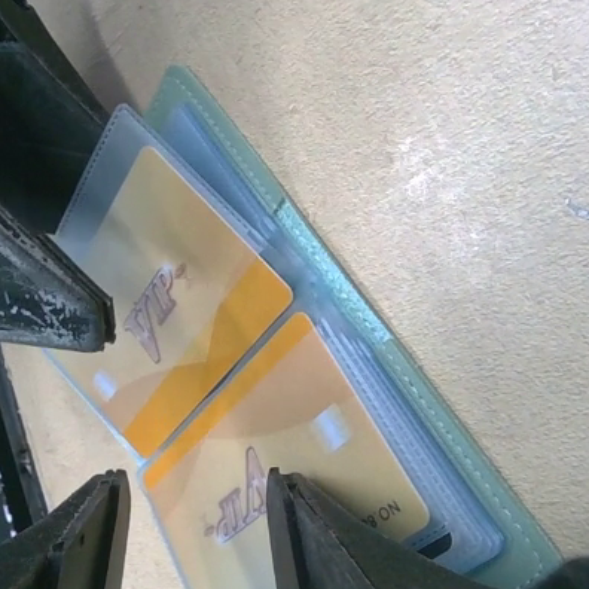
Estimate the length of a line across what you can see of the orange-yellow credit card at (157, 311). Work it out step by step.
Real size ~ 5.7 cm
Opposite edges: (86, 246), (226, 374)
Apparent size = sqrt((226 - 86)**2 + (374 - 246)**2) = 190 px
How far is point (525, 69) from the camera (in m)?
0.118
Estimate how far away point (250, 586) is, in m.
0.179
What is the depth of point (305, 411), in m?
0.159
